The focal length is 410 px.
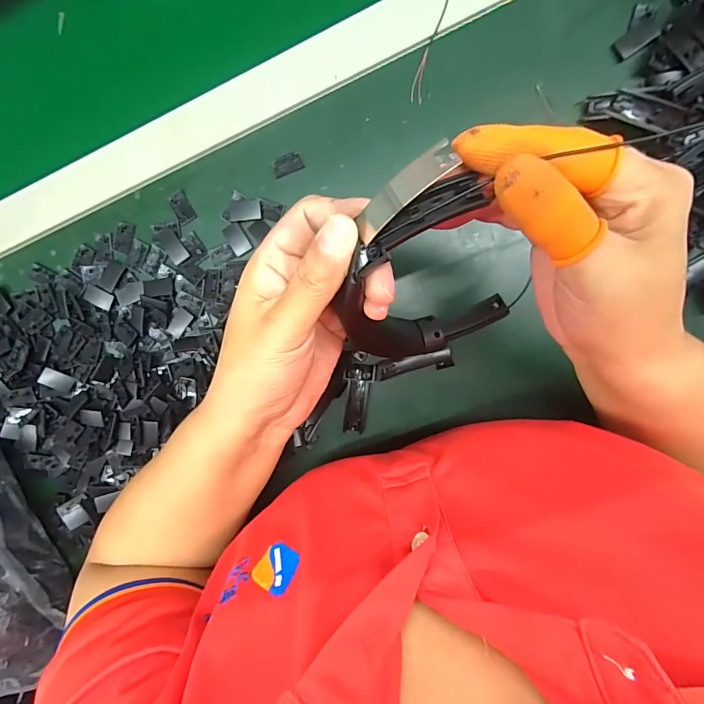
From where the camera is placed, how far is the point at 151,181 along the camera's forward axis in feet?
1.128

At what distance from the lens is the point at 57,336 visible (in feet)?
1.160

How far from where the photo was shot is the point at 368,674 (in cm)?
16.0

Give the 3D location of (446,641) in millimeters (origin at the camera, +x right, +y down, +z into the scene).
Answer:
(42, 131, 182)

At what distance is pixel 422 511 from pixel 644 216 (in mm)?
168

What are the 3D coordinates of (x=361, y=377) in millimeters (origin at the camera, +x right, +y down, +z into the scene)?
(7, 22, 343)

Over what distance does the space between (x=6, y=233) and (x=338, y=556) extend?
0.405 meters

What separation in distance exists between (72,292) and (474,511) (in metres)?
0.366

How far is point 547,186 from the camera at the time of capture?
0.163 meters

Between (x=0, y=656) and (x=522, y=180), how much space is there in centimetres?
46.4

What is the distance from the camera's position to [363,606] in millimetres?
172

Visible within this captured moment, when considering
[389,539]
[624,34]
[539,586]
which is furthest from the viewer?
[624,34]

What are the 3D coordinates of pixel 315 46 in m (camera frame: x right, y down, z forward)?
(-0.029, -0.238, 0.331)

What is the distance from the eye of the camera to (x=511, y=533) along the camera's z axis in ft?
0.655

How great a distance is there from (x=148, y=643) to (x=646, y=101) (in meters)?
0.460

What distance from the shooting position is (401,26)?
327mm

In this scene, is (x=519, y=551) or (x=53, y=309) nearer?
(x=519, y=551)

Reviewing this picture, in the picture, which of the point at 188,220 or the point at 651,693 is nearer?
the point at 651,693

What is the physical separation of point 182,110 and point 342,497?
32.9 centimetres

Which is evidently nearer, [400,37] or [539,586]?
[539,586]

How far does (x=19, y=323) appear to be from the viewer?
347mm

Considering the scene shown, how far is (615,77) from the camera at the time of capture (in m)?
0.327

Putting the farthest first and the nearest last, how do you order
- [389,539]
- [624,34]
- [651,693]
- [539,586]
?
[624,34]
[389,539]
[539,586]
[651,693]
